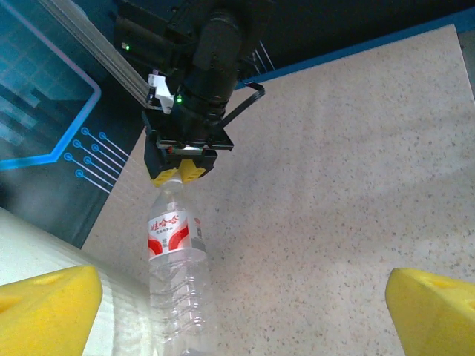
> lateral offset of the bottle from the gripper fingers in centimeters?
left by 5.3 centimeters
> how far in front of the tool tip is the bottle, along the approach
Answer in centimeters.
~10.9 centimeters
